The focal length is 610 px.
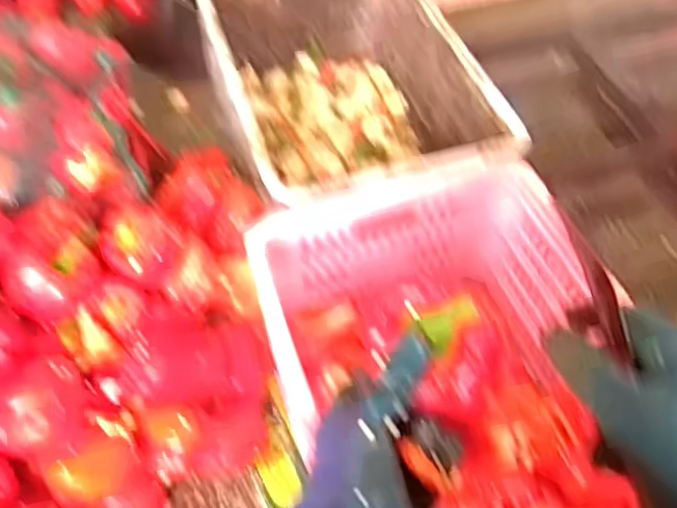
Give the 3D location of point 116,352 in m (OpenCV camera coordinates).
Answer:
(-0.264, 0.116, 0.716)

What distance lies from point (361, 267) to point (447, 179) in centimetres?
16.1

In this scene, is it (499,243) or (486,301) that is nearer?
(499,243)

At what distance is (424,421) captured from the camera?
0.347 meters

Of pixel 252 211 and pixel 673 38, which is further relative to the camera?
pixel 673 38

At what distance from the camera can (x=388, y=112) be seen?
112.2 cm

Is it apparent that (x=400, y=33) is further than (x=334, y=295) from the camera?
Yes

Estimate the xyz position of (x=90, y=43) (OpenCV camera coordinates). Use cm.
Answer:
(-36.5, -31.0, 88.8)

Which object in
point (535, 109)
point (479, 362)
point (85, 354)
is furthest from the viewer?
point (535, 109)

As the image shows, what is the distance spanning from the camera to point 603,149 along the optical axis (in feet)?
3.770

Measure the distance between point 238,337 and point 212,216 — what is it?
0.545ft

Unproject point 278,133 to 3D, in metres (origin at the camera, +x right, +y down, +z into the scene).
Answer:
(-0.110, -0.218, 1.107)

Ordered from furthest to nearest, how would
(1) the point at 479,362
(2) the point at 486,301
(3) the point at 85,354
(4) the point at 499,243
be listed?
(2) the point at 486,301
(4) the point at 499,243
(3) the point at 85,354
(1) the point at 479,362

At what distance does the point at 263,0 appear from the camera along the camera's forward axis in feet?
3.504

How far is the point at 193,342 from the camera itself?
74.5cm

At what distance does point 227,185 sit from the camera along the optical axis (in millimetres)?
841

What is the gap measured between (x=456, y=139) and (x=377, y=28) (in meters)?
0.304

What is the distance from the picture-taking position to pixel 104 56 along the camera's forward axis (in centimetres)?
90.0

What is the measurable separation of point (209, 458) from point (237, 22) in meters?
0.733

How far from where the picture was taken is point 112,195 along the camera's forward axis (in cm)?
77.8

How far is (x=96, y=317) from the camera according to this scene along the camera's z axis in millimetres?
710

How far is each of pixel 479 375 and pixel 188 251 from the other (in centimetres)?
48.4

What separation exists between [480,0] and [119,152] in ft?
3.259
